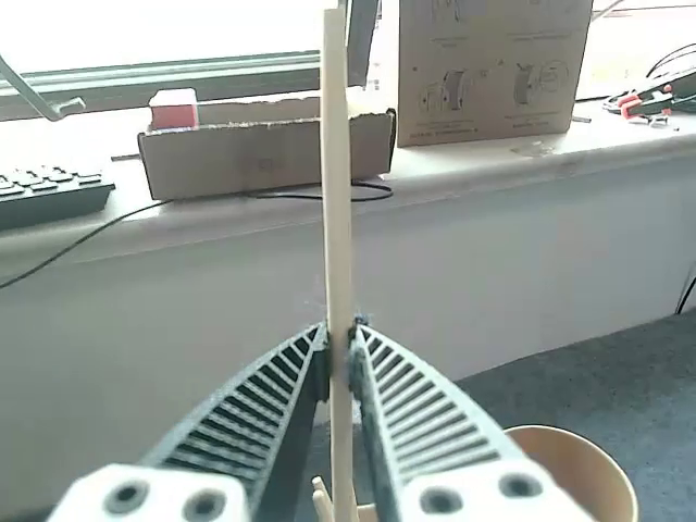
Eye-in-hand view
> Tell me the distance from the viewpoint to the spot at 202,362. Give it in mm.
442
> Depth check: which is nearer the camera, the spot at 208,294 or the cups seen at 575,479?
cups seen at 575,479
> how much behind the spot at 211,495 is the spot at 687,421
Give it in mm.
424
> distance the spot at 273,174 and the cups seen at 575,479
Give it in mm.
266
> Distance of the spot at 690,389 from the lens? Give it in mm.
535
> What's the depth to the spot at 440,42? Give it in mm.
418
> How far does the spot at 273,174 lie from the point of view of this shot? Give it in mm.
357
> How far is the spot at 202,362 from the spot at 440,42? Give it in mm.
348
